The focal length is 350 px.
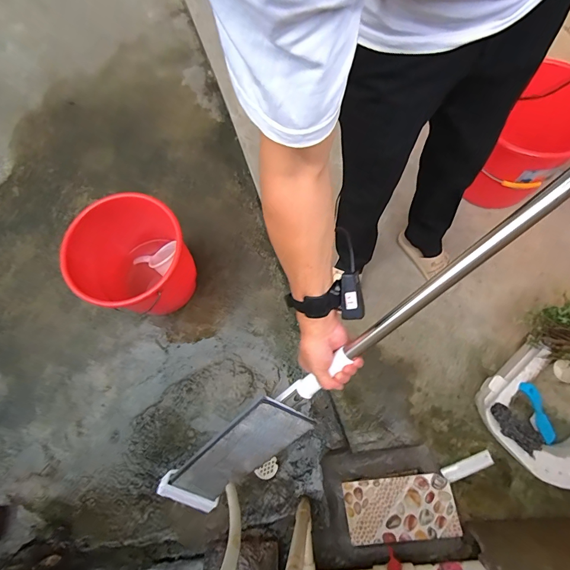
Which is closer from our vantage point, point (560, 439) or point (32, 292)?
point (560, 439)

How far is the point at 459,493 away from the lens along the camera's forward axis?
102.5 centimetres

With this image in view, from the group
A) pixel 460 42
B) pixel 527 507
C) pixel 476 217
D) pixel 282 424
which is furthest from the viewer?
pixel 476 217

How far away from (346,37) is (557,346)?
3.317 ft

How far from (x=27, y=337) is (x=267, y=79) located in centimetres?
150.4

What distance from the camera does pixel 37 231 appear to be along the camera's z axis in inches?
58.78

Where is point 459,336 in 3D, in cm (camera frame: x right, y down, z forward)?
(57.4, 17.0, 115.8)

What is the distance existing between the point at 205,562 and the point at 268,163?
1156 millimetres

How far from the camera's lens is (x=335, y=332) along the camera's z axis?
537 mm

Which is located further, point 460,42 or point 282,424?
point 282,424

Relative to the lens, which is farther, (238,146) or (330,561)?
(238,146)

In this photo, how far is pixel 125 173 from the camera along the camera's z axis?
62.17 inches

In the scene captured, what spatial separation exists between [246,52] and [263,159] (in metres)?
0.12

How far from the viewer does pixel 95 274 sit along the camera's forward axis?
3.981ft

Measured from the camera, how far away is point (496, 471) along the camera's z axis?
3.388 ft

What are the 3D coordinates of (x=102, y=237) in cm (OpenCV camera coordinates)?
(-63.1, -16.5, 121.7)

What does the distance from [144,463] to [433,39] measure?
136.1 cm

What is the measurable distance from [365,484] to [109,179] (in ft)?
5.10

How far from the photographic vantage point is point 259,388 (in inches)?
49.30

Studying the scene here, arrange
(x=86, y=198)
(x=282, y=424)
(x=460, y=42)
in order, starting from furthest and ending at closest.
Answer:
(x=86, y=198) → (x=282, y=424) → (x=460, y=42)

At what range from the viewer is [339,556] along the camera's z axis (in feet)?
3.34

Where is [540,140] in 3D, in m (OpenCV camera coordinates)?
(0.747, -0.422, 1.030)

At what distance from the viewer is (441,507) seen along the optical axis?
98.2 cm
